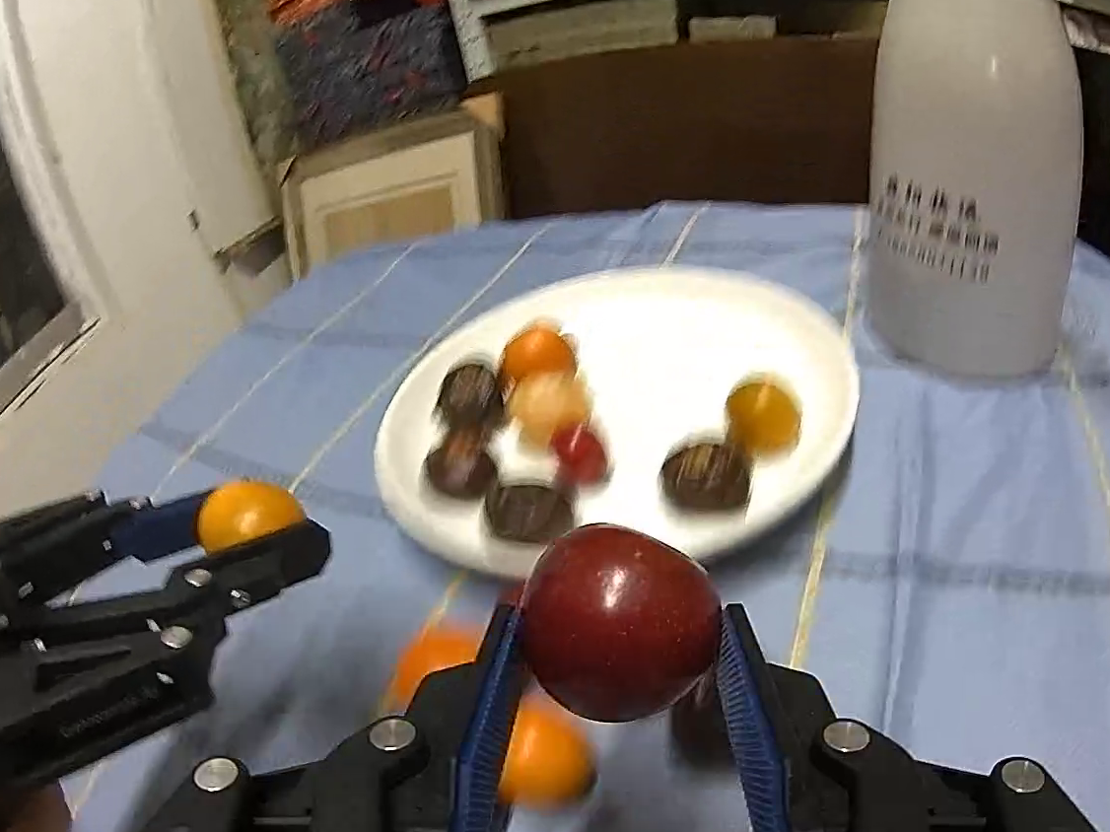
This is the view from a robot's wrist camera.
Prompt: If you cut out the white thermos jug and the dark red plum and pasted them in a row keeping their left-to-right order, which would be leftmost, the white thermos jug or the dark red plum?
Response: The dark red plum.

Prompt: If pixel rows were numbered from the bottom of the photo upward, which of the dark red plum or the white thermos jug would sit on a higher-numbered row?
Response: The white thermos jug.

Prompt: If this photo were rotated 90 degrees counterclockwise, would the white thermos jug end up above or below the dark red plum?
Response: Above.

Prompt: Suppose the plate @ (806, 348) and a cup placed at the exact middle of the image trade positions. Which way does the cup travel, right or left?
Response: Right.

Prompt: Suppose a haze effect is added that grows stronger toward the top of the picture; which of the white thermos jug or the dark red plum looks hazier?
Response: The white thermos jug.

Prompt: Which would a lidar pulse from the camera bounce back from sooner: the dark red plum or the white thermos jug?
Response: The dark red plum.

